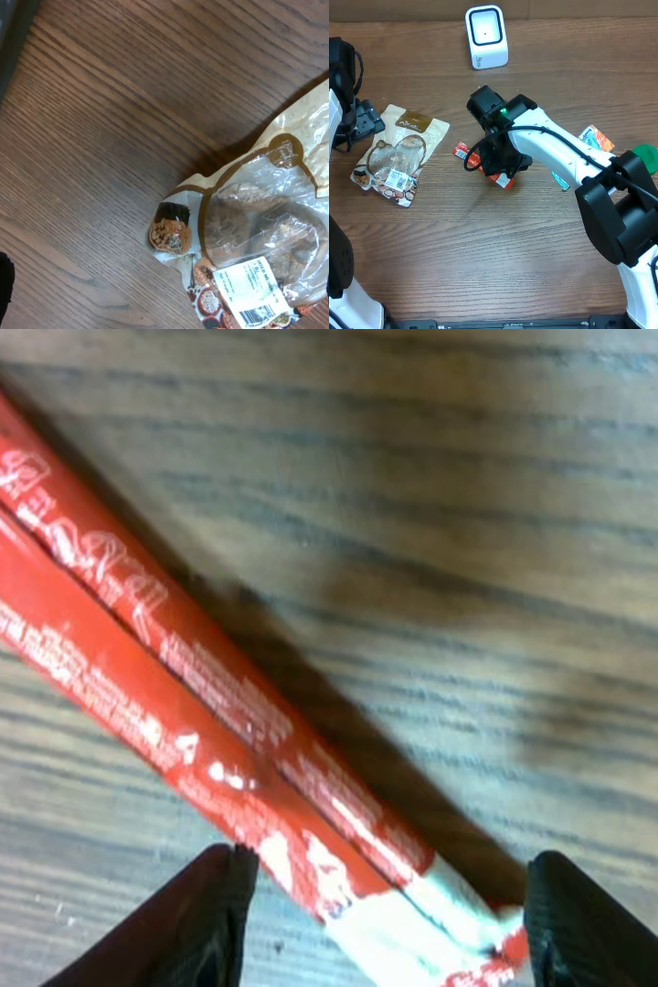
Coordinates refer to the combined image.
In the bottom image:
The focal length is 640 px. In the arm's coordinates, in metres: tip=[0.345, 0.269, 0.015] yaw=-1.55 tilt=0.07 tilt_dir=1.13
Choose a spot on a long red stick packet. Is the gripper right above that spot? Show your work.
Long red stick packet: at (160, 689)
Going straight down, the gripper lands at: (398, 802)
Error right in the image ≈ -0.039 m
Error up in the image ≈ 0.023 m
Image right, in the arm's axes = (cos(yaw), sin(yaw)) = (cos(-1.55), sin(-1.55)) = (0.021, -1.000)
Image up, in the arm's axes = (-sin(yaw), cos(yaw)) = (1.000, 0.021)
Move = error right × image right + error up × image up = -0.039 × (0.021, -1.000) + 0.023 × (1.000, 0.021) = (0.022, 0.039) m
Target = tip + move = (0.345, 0.269) + (0.022, 0.039) = (0.367, 0.308) m
Length of the move = √(0.022² + 0.039²) = 0.045 m
Lined up (within 0.02 m)? 0.045 ≥ 0.02, so no
